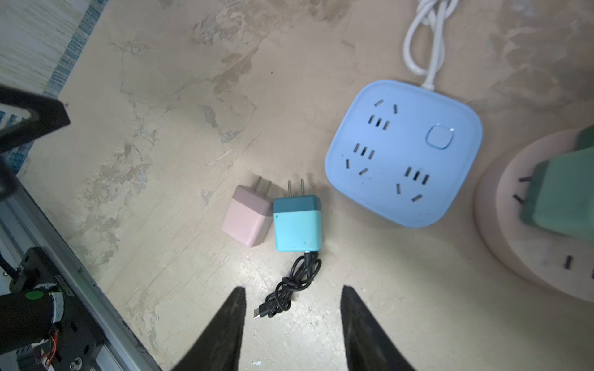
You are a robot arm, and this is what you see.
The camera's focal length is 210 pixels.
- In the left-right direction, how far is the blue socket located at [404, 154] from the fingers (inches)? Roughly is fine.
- Right 3 inches.
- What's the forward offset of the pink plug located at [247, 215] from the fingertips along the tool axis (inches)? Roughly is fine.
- Around 4 inches.
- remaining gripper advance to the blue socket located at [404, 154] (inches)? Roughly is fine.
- Around 4 inches.
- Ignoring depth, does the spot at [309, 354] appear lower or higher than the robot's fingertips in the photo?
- In the photo, the spot at [309, 354] appears lower than the robot's fingertips.
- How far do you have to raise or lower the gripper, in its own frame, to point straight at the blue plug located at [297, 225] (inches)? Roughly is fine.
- Shift 1 inch down.
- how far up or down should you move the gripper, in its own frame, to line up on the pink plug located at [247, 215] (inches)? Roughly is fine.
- Down 1 inch.
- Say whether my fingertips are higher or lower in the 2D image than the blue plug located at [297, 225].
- In the 2D image, the fingertips appear lower than the blue plug located at [297, 225].
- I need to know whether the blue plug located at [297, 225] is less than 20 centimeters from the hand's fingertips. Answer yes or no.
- Yes.
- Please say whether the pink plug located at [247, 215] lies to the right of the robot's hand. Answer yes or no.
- No.
